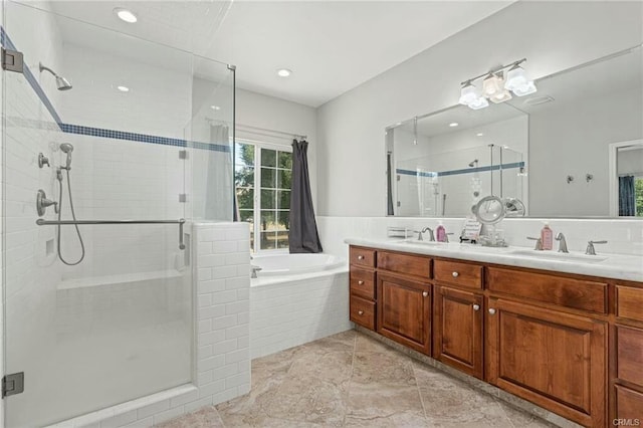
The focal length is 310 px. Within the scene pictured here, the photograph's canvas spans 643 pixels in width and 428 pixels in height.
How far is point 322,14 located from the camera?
7.43 feet

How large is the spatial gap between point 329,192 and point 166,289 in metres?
2.44

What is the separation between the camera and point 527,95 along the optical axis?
6.95 feet

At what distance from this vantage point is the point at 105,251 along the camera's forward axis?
194 cm

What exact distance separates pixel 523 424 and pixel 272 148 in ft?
11.2

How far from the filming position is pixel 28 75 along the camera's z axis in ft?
5.28

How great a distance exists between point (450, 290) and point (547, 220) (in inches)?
30.8

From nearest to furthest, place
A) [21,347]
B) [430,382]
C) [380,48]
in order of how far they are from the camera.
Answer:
[21,347], [430,382], [380,48]

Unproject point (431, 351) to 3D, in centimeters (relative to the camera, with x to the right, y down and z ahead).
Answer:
(75, 93, 208)

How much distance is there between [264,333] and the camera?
234 centimetres

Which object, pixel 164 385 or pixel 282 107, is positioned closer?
pixel 164 385

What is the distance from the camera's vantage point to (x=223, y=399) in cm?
180

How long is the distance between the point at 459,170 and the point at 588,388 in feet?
5.44

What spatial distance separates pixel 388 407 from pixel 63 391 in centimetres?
168

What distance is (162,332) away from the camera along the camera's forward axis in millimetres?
1860

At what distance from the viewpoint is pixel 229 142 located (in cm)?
210

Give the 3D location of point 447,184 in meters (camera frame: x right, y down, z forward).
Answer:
(1.09, -0.26, 2.65)

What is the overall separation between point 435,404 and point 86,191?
254 centimetres

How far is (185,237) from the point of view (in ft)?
6.22

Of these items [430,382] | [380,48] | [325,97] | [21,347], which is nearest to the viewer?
[21,347]

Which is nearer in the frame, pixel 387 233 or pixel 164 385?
pixel 164 385

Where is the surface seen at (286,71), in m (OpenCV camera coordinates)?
(-0.36, -1.46, 3.15)

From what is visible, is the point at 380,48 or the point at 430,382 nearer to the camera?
the point at 430,382
